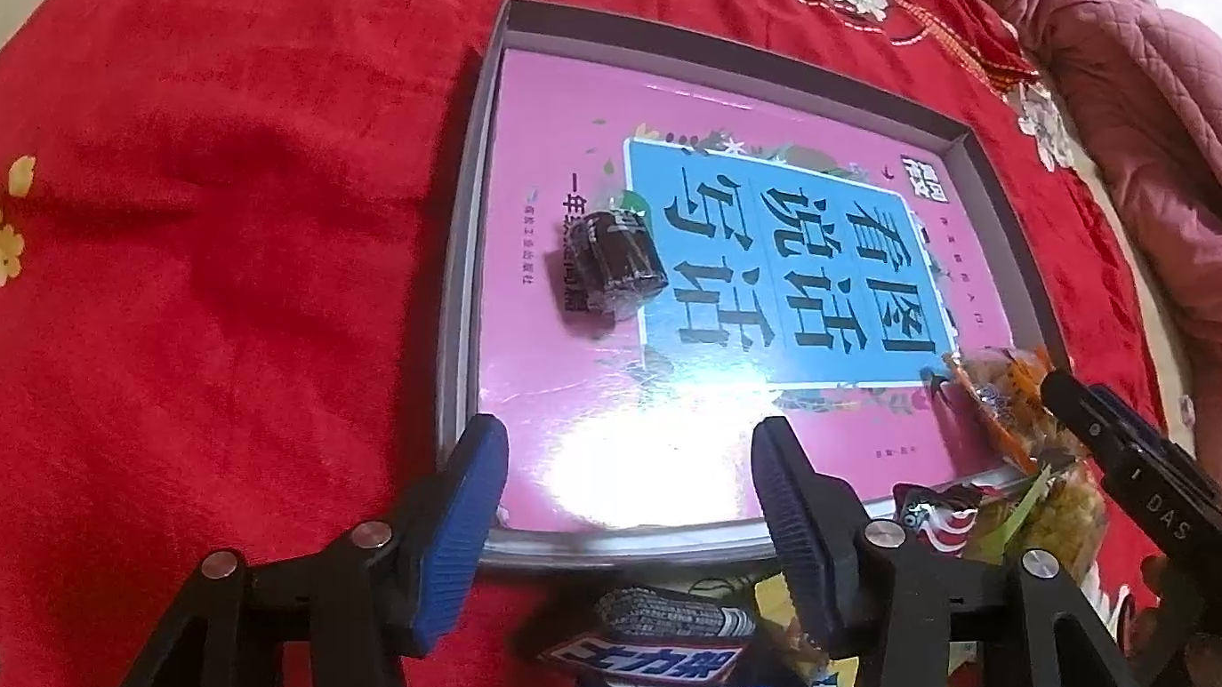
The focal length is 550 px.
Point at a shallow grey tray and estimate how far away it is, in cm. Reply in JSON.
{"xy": [468, 211], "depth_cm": 16.5}
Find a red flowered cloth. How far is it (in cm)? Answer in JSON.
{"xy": [200, 211], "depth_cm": 15.3}
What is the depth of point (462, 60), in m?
0.223
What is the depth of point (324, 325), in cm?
15.5
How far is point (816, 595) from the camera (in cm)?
6.9
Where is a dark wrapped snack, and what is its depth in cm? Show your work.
Position in the image: (614, 259)
Edge pixels: (593, 214), (638, 308)
Size in pixels = √((638 - 593)² + (308 - 214)²) = 104 px
Actual size ≈ 3.5 cm
Distance = focal length × actual size / size in pixels = 550 × 3.5 / 104 = 18.5 cm
